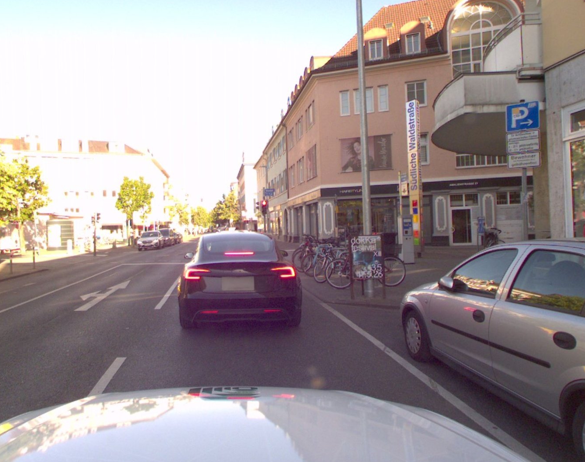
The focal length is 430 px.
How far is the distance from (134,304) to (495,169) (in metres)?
23.4

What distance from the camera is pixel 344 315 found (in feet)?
24.2

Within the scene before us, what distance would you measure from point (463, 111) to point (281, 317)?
6.15m

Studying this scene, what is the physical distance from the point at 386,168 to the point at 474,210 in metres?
5.36

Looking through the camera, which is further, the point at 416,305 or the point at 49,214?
the point at 49,214

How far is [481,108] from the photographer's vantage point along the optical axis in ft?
31.2

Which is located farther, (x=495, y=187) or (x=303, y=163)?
(x=303, y=163)

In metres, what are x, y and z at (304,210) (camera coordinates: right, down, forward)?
(0.56, -1.57, 33.11)

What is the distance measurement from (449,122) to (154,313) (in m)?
7.75

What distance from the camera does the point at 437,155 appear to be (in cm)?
2686

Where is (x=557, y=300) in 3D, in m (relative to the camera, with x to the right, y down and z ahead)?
(1.79, 0.48, 3.37)

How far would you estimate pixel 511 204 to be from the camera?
2635cm

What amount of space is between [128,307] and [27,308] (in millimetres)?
2233

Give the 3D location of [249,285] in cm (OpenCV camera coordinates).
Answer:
(-64, 73, 585)

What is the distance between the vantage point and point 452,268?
14.8ft

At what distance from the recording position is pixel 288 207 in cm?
3953

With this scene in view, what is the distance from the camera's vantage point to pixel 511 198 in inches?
1037

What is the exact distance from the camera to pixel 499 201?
86.8 feet

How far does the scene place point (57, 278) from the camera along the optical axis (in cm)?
1344

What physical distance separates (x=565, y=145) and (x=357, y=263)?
4505 millimetres

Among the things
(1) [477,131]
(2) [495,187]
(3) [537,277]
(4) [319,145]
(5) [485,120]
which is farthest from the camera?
(4) [319,145]

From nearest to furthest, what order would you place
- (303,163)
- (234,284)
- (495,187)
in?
(234,284), (495,187), (303,163)

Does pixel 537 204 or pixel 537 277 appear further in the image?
pixel 537 204
